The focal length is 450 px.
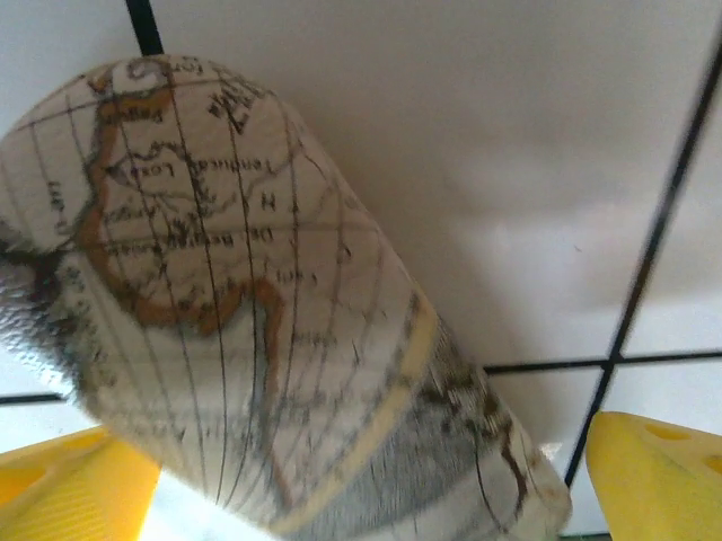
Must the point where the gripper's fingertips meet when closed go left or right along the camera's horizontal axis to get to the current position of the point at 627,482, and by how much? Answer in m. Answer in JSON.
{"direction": "right", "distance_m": 0.046}

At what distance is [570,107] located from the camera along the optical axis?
0.08 m

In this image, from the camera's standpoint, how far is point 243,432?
75 millimetres

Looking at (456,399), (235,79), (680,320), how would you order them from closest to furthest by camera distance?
(235,79) → (456,399) → (680,320)

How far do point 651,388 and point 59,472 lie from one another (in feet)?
0.47

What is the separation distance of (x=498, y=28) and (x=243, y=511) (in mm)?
101

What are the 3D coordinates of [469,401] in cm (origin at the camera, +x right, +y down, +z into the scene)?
(2.1, 2.5, 8.7)

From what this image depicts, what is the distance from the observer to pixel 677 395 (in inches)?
5.12

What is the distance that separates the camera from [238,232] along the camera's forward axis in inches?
2.45

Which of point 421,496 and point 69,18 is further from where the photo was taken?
point 421,496

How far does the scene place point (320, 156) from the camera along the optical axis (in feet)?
0.22

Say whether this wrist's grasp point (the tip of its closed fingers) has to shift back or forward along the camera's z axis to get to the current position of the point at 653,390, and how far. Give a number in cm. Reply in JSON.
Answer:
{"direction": "forward", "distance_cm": 3.6}

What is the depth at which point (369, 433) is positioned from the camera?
0.08 m

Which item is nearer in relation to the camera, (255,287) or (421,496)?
(255,287)

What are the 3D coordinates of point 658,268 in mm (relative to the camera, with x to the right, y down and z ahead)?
(70, -2, 104)

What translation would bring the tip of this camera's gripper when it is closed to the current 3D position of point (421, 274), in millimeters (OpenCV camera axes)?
(12, -35, 10)

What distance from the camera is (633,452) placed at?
7.7 centimetres

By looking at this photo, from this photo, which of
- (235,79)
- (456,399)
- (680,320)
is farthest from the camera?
(680,320)

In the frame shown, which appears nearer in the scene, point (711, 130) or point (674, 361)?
point (711, 130)

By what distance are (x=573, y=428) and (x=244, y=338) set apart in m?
0.12

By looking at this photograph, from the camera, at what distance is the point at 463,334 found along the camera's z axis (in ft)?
0.37

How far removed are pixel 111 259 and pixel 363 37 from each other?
5.3 cm

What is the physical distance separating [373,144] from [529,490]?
0.09 meters

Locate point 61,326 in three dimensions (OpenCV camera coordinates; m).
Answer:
(-0.043, 0.007, 0.063)

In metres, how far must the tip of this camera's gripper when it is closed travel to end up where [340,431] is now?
0.02

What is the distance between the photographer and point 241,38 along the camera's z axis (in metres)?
0.07
